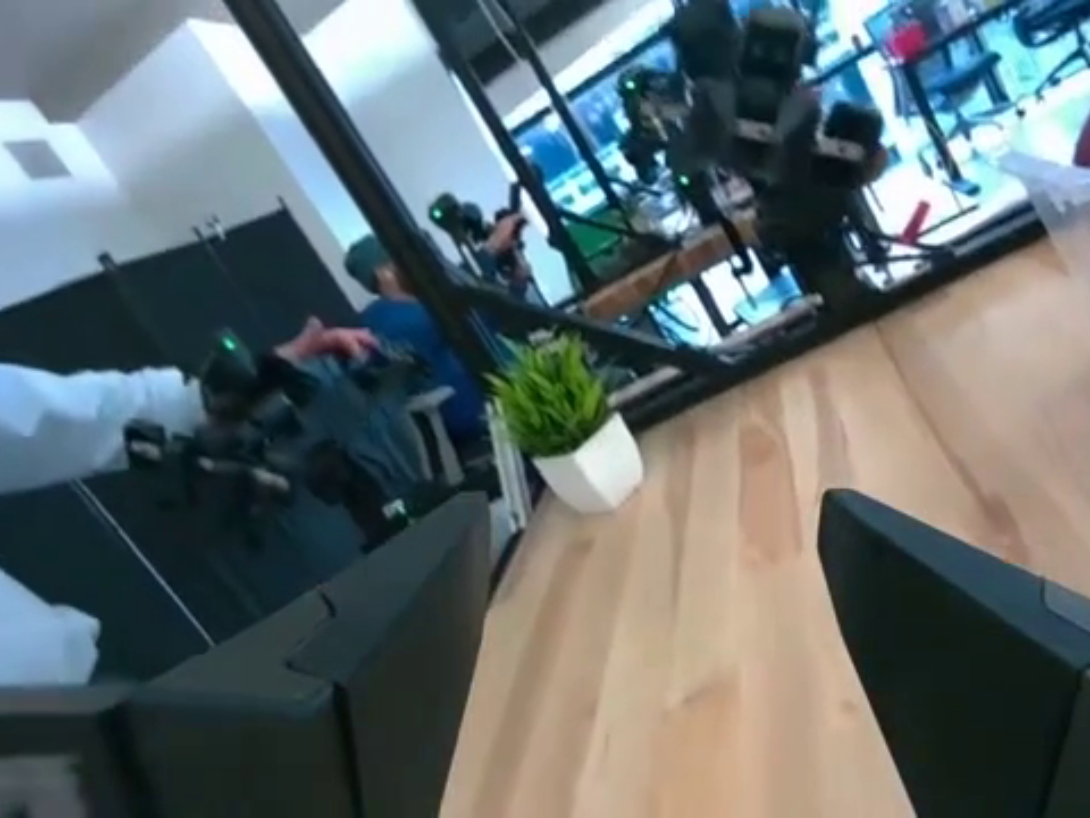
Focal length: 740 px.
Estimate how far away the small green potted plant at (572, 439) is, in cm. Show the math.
Real size ≈ 16.1 cm
Opposite edges: (525, 348), (610, 510)
Size in pixels = √((610 - 525)² + (510 - 348)²) = 183 px
Depth = focal length · real size / size in pixels = 740 · 16.1 / 183 = 65.1 cm
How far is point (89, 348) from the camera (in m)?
2.644
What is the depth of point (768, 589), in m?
0.435
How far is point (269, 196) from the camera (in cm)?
356.7
